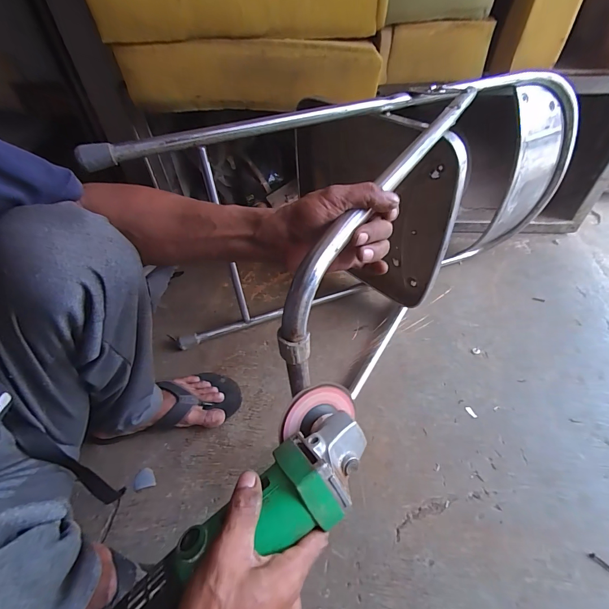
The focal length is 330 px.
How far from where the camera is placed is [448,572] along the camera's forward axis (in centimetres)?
46.9

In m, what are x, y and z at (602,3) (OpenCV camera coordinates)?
(0.643, -0.649, 0.718)

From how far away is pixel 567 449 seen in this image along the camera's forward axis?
579 millimetres

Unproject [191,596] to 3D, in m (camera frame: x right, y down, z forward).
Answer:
(-0.077, 0.199, 0.226)

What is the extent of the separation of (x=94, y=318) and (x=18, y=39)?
1.01 meters

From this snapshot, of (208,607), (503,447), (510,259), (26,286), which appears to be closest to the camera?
(208,607)

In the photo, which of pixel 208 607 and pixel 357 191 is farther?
pixel 357 191

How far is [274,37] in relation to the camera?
0.63 m

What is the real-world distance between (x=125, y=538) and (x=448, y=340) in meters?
0.69

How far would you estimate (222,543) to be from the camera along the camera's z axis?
0.790ft

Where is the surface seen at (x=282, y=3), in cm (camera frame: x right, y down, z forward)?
(-3.9, -53.7, 59.4)

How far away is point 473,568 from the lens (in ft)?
1.55

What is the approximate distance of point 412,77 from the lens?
2.318ft

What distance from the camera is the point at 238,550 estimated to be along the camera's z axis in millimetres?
242

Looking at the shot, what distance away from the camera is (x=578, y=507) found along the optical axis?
1.703 feet

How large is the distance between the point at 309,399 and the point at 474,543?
37.8cm

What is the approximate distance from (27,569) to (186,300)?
0.69 metres

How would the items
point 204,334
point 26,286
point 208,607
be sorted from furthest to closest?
point 204,334
point 26,286
point 208,607

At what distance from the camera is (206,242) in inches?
13.67

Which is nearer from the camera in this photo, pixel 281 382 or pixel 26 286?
pixel 26 286

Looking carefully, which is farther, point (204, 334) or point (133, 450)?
point (204, 334)

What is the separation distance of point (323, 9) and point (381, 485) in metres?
0.84

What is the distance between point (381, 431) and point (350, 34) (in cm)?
75.3
